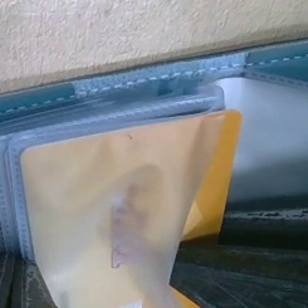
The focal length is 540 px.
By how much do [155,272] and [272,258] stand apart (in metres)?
0.036

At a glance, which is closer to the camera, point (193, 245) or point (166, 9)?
point (166, 9)

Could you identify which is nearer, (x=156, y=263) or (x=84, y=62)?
(x=84, y=62)

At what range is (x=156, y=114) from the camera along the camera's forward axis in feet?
0.445

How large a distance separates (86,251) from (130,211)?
17 mm

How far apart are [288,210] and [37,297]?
0.279ft

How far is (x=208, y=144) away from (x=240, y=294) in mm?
43

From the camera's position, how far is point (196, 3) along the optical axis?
130 mm

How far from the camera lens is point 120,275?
0.160 metres

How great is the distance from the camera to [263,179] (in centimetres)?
16.3

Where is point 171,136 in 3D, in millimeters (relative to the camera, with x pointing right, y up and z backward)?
(4, 4, -137)

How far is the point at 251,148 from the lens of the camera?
15.6 centimetres

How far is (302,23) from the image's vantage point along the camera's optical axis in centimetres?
14.6

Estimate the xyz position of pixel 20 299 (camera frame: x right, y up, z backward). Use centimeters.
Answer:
(-2.6, -2.9, -10.3)

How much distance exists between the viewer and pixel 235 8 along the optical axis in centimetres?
13.5

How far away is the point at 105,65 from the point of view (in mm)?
131

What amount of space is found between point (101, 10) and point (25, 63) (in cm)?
2.1

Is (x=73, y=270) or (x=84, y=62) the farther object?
(x=73, y=270)

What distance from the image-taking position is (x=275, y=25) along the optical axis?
0.143 metres

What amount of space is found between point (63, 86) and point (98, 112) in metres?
0.011

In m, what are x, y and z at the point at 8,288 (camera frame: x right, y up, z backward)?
(-0.031, -0.029, -0.110)
